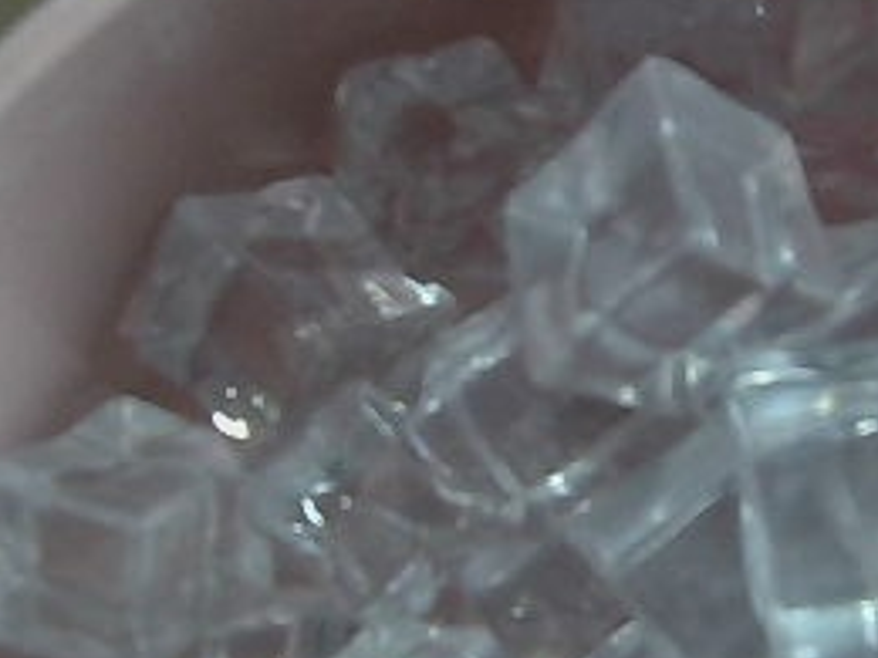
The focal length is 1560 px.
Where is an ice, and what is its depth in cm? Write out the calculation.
Location: (271, 298)
Edges: (188, 389), (357, 214)
Apparent size = √((357 - 188)² + (389 - 214)²) = 243 px
Physical size ≈ 2.5 cm
Distance = focal length · physical size / apparent size = 1560 · 2.5 / 243 = 16.0 cm
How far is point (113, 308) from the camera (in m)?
0.161
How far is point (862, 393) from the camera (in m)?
0.141
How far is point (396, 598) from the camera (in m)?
0.166
